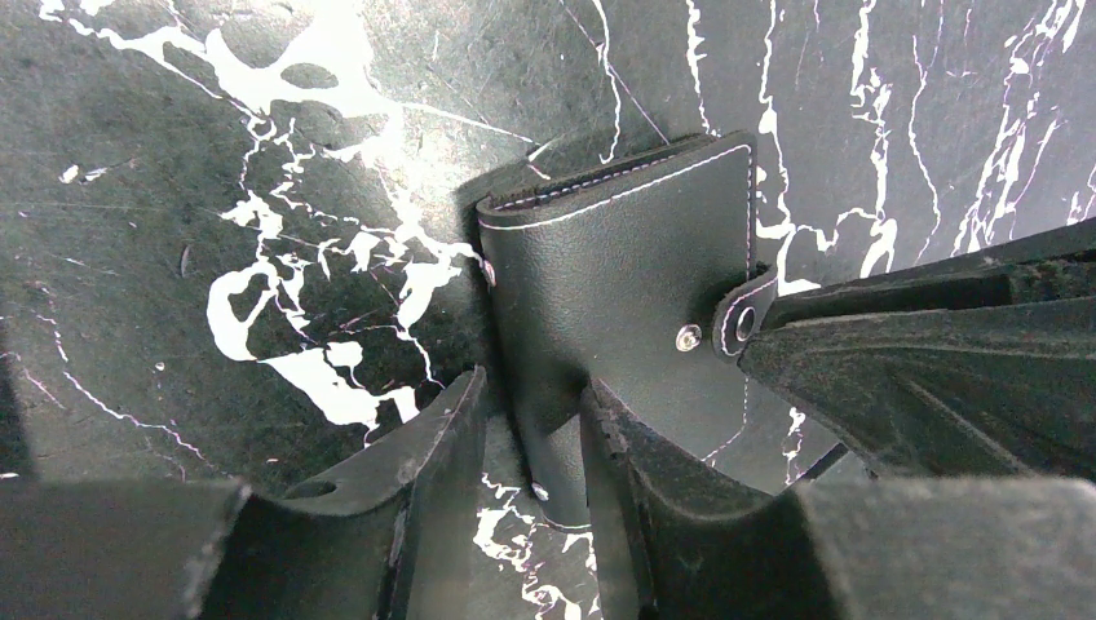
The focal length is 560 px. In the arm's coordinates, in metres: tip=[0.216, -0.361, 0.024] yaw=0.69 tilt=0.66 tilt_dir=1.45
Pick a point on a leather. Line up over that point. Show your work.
Leather: pixel (618, 246)
Where the gripper would land: (529, 381)
Error right in the image ≈ 0.018 m
Error up in the image ≈ 0.038 m
Image right, in the arm's axes = (cos(yaw), sin(yaw)) = (cos(0.69), sin(0.69)) = (0.771, 0.637)
Image up, in the arm's axes = (-sin(yaw), cos(yaw)) = (-0.637, 0.771)
Move = error right × image right + error up × image up = 0.018 × (0.771, 0.637) + 0.038 × (-0.637, 0.771) = (-0.010, 0.041) m
Goal = tip + move = (0.216, -0.361) + (-0.010, 0.041) = (0.206, -0.320) m
Length of the move = √((-0.010)² + 0.041²) = 0.042 m
Lined up already (within 0.02 m)? 0.042 ≥ 0.02, so no
